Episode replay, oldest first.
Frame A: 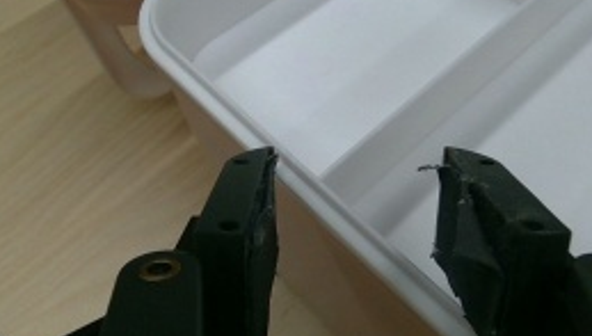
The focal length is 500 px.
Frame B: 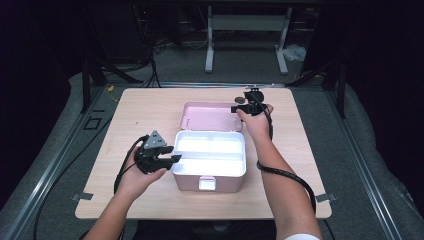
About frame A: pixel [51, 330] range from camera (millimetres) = 226
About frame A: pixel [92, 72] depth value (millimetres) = 307
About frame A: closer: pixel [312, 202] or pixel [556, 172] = pixel [312, 202]
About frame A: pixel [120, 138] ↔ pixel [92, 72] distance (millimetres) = 57
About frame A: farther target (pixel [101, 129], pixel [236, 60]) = pixel [101, 129]
